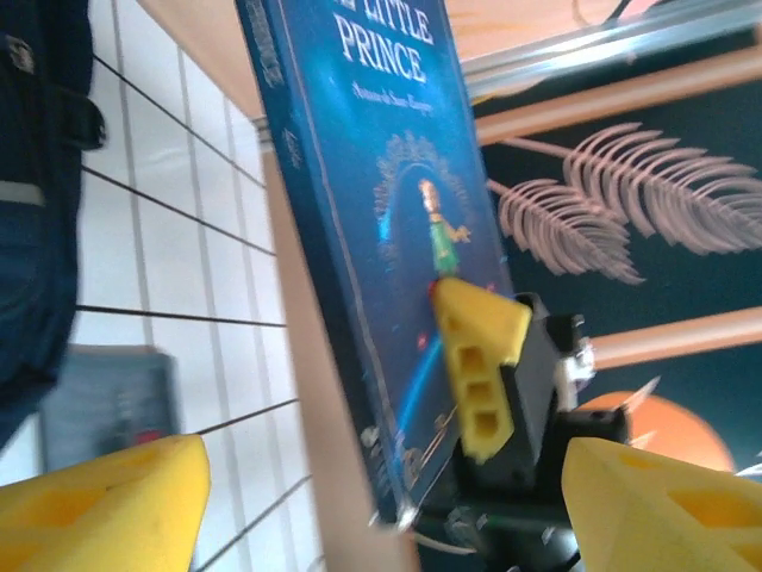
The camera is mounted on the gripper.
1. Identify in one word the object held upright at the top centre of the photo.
Book
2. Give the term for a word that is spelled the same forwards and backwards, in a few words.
It is a palindrome
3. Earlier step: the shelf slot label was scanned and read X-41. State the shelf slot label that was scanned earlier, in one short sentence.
The shelf slot label was X-41.
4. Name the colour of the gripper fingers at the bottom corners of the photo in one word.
Yellow
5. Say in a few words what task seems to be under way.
Gripping and moving a book
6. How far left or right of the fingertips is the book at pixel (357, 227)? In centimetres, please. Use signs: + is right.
-0.8
